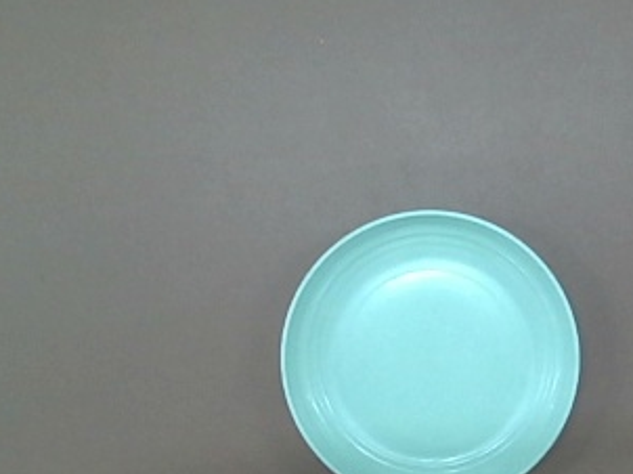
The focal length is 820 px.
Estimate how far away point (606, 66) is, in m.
0.536
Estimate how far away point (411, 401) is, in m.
0.558
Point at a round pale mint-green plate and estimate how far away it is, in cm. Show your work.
Pixel: (432, 336)
Edges: (297, 425), (562, 292)
Apparent size = sqrt((562 - 297)^2 + (425 - 292)^2) = 297 px
Real size: about 19.6 cm
Depth = focal length * real size / apparent size = 820 * 19.6 / 297 = 54.1 cm
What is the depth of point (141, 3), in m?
0.535
